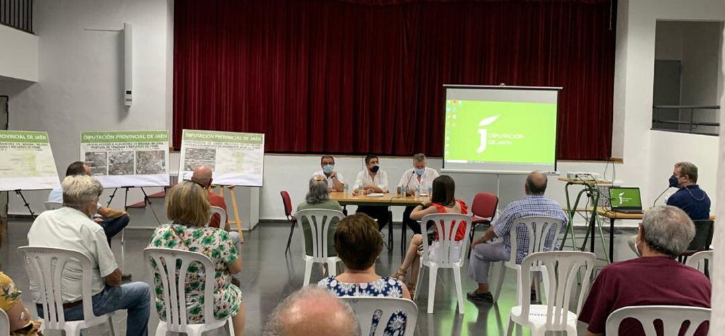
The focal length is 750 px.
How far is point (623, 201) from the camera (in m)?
7.285
